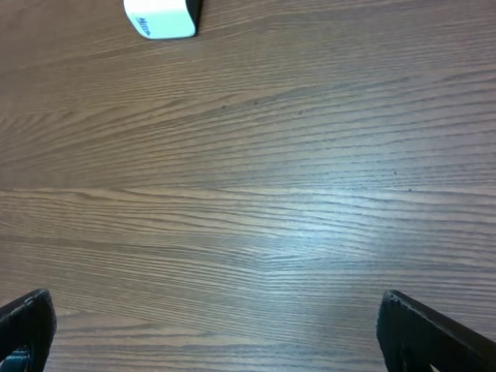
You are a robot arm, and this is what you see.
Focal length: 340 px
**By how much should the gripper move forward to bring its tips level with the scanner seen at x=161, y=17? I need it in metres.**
Approx. 0.404 metres.

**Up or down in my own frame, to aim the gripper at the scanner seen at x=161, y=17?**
Up.

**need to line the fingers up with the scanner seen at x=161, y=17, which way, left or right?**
Left.

